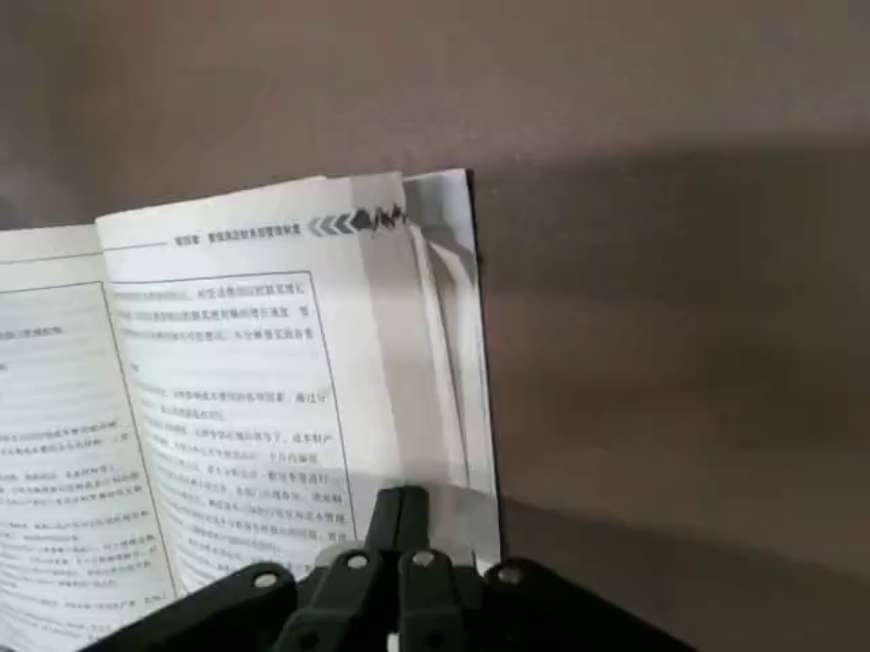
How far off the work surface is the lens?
11.5 cm.

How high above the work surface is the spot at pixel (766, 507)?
0.0 cm.

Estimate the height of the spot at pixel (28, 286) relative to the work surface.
5.2 cm.

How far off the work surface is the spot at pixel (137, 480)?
4.0 cm.

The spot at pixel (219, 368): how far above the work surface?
3.3 cm.

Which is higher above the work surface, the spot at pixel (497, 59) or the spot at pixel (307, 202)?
The spot at pixel (307, 202).

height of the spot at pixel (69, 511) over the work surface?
5.8 cm.

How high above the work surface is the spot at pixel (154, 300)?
3.7 cm.

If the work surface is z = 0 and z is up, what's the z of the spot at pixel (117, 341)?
3.8 cm.

